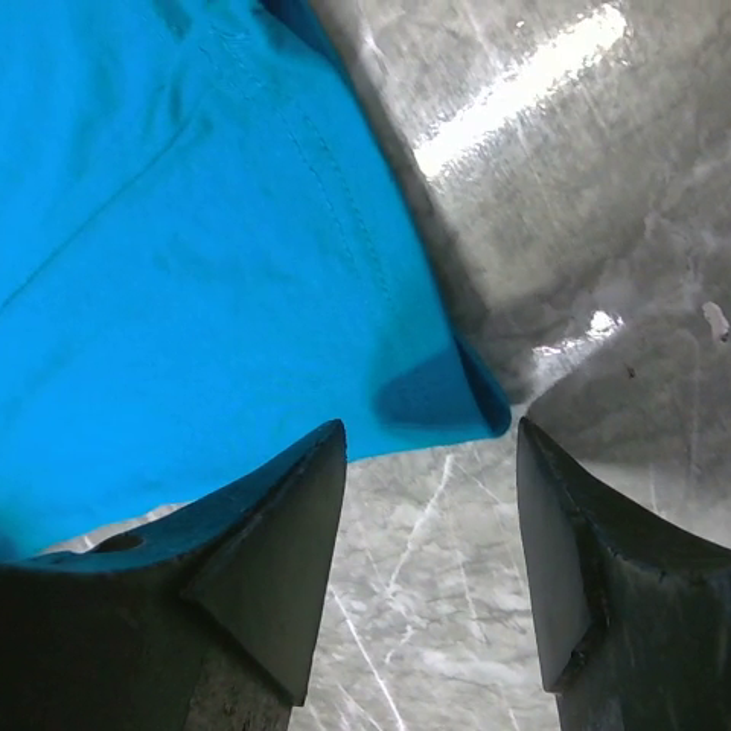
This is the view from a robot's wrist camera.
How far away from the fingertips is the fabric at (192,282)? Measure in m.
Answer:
0.090
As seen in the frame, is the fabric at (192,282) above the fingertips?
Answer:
yes
